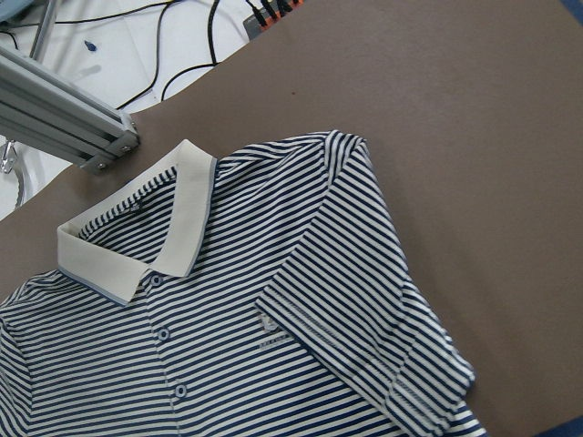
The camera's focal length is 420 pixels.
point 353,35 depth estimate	15 in
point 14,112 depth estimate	13 in
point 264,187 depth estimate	14 in
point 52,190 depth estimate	18 in
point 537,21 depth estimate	13 in
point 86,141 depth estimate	16 in
